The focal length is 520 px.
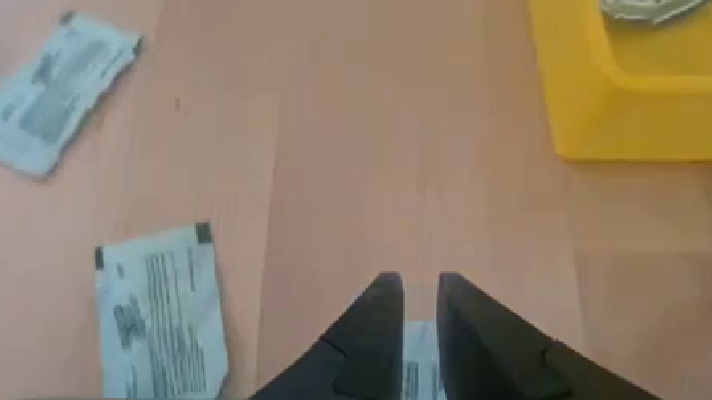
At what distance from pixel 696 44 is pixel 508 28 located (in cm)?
6.8

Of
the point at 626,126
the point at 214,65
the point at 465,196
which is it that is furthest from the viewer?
the point at 214,65

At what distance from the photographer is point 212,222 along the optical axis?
6.22 inches

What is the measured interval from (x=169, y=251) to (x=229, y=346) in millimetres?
34

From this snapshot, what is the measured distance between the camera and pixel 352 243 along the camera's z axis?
0.510 feet

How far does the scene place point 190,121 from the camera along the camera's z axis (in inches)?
6.84

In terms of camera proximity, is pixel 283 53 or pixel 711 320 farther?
pixel 283 53

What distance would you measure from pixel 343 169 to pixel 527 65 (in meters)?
0.08

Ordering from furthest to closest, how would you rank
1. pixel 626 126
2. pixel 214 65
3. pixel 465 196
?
pixel 214 65
pixel 465 196
pixel 626 126

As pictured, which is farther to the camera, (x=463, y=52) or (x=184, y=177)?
(x=463, y=52)

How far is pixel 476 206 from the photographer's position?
0.529 feet

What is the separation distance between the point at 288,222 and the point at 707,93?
112 millimetres

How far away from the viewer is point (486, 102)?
0.586ft

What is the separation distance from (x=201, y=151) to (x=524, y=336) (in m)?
0.12

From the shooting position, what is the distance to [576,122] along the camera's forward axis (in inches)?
5.64

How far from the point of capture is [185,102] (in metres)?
0.18

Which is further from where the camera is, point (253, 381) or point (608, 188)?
point (608, 188)

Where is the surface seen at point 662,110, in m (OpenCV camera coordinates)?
(0.074, -0.022, 0.124)

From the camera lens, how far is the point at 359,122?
0.17 metres

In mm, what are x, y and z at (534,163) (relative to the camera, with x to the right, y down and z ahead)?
(58, -12, 168)

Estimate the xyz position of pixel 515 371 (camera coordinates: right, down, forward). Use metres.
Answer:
(0.021, 0.022, 0.066)

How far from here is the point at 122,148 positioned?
6.66 inches

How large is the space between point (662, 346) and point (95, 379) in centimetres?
15.6
